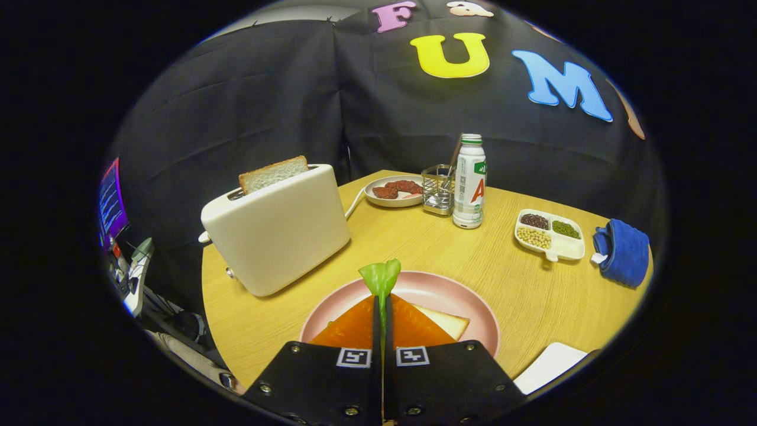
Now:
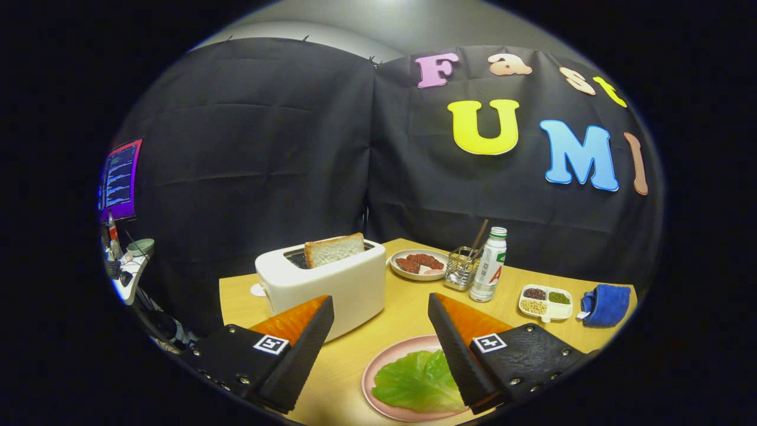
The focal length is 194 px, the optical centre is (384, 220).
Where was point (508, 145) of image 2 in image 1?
[480, 68]
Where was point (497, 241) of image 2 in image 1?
[471, 148]
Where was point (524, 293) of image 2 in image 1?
[521, 219]
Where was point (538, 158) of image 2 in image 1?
[517, 81]
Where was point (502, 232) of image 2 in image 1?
[476, 137]
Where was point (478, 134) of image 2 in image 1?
[445, 60]
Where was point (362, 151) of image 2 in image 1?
[331, 96]
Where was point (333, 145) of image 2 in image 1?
[298, 95]
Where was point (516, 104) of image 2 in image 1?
[481, 36]
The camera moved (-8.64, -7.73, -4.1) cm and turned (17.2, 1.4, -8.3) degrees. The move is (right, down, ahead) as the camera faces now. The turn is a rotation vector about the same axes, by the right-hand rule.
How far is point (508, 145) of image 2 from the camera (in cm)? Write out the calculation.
Match in image 1: (480, 68)
Lens distortion: too large to triangulate
Depth ≈ 58.7 cm
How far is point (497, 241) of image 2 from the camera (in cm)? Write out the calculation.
Match in image 1: (471, 148)
Lens distortion: too large to triangulate
Depth ≈ 36.1 cm
